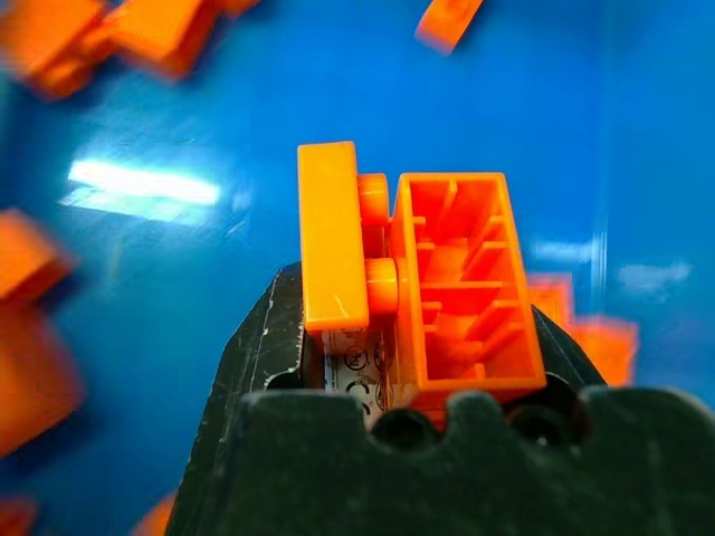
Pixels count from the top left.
> distance camera the spot at pixel [363, 68]
15.4 centimeters.
> For my depth test, please say which of the spot at pixel [580, 128] and the spot at pixel [126, 472] is the farther object.
The spot at pixel [580, 128].
> depth from camera for the spot at pixel [30, 211]
12.6 centimeters.
> Report the depth value at the spot at pixel [617, 350].
13.3 centimeters.
> So is the spot at pixel [479, 106] further from the camera than 10 centimeters, would you say?
Yes.
> Please tell me the depth of the spot at pixel [466, 57] as seen from the camera.
16.1 centimeters.
